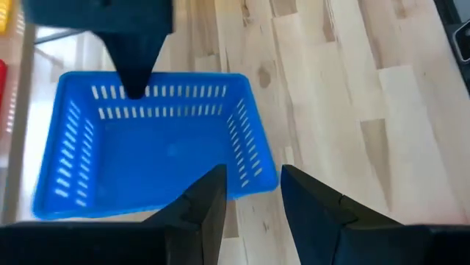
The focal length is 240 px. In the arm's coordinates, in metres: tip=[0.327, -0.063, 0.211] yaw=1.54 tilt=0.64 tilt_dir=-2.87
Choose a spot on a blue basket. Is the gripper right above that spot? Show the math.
Blue basket: at (133, 149)
Spot straight below the gripper: (273, 184)
Error right in the picture ≈ -0.129 m
Error up in the picture ≈ 0.034 m
Picture right, in the arm's axes = (cos(yaw), sin(yaw)) = (cos(1.54), sin(1.54)) = (0.031, 1.000)
Picture up, in the arm's axes = (-sin(yaw), cos(yaw)) = (-1.000, 0.031)
Move = error right × picture right + error up × picture up = -0.129 × (0.031, 1.000) + 0.034 × (-1.000, 0.031) = (-0.038, -0.128) m
Target = tip + move = (0.327, -0.063) + (-0.038, -0.128) = (0.289, -0.191) m
Distance to move = √((-0.038)² + (-0.128)²) = 0.134 m
Lined up (within 0.02 m)? 0.134 ≥ 0.02, so no
